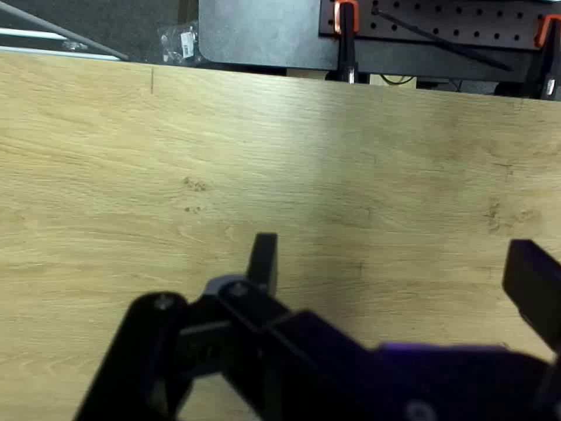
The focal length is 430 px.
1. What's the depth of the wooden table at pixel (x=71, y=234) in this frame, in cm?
45.5 centimeters
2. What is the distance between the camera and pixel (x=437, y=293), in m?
0.485 meters
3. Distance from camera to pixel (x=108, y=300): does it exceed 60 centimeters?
no
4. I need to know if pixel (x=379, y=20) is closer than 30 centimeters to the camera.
no
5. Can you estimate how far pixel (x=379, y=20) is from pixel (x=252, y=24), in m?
0.146 meters
